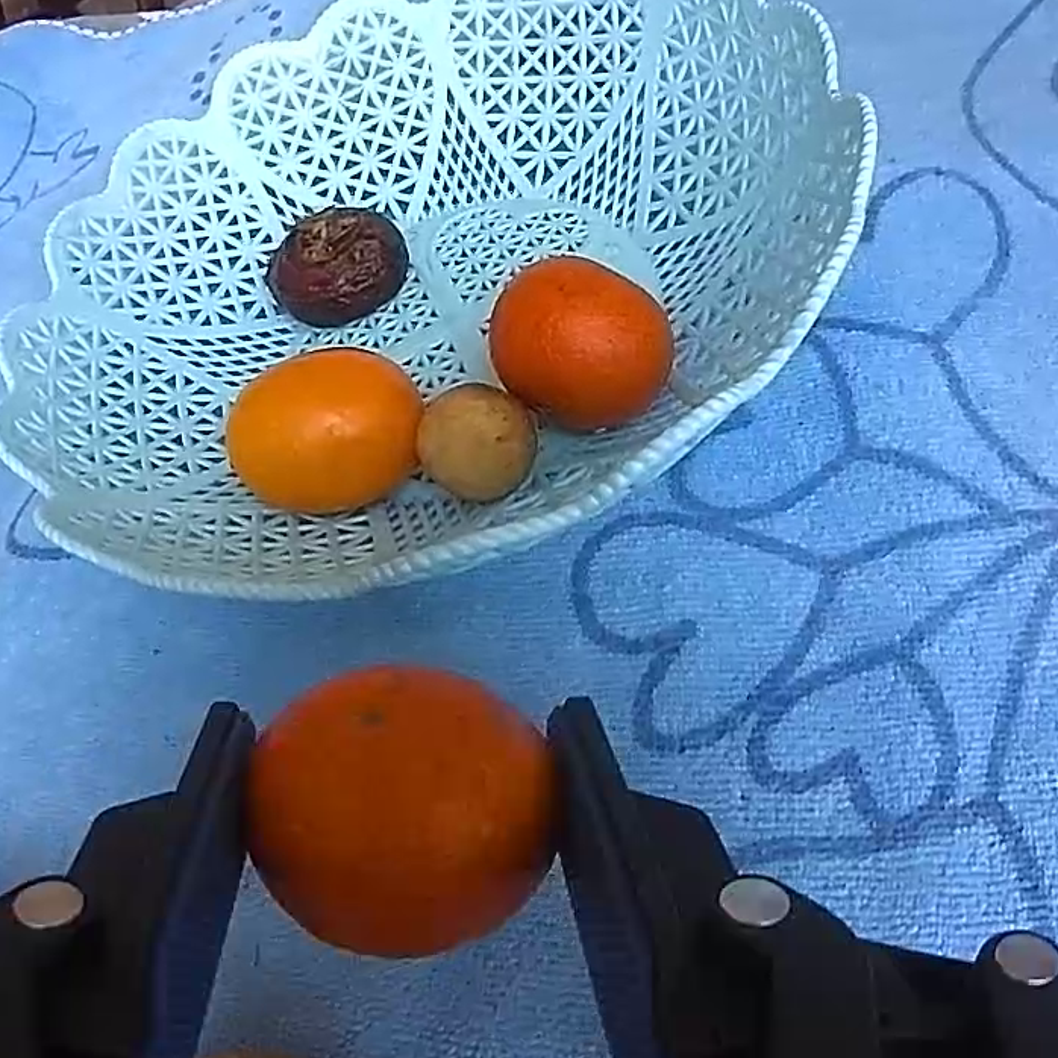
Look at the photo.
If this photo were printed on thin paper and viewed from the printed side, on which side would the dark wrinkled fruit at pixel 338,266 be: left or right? left
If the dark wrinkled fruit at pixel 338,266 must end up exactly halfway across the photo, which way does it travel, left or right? right
